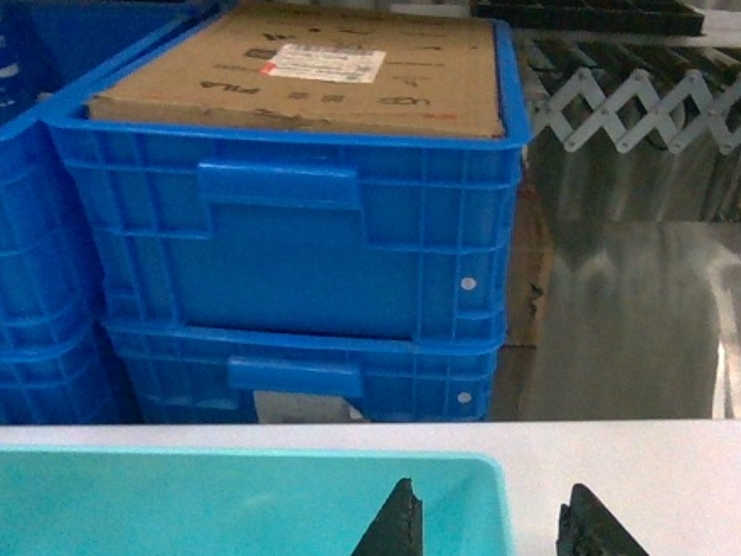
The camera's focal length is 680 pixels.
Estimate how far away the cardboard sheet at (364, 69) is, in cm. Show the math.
Real span ≈ 28.9 cm
Edges: (156, 59), (496, 76)
Apparent span = √((496 − 156)² + (76 − 59)²) = 340 px
Distance = focal length × real span ÷ apparent span = 680 × 28.9 ÷ 340 = 57.8 cm
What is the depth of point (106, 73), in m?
0.53
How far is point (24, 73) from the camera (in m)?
0.72
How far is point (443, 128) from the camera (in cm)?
47.5
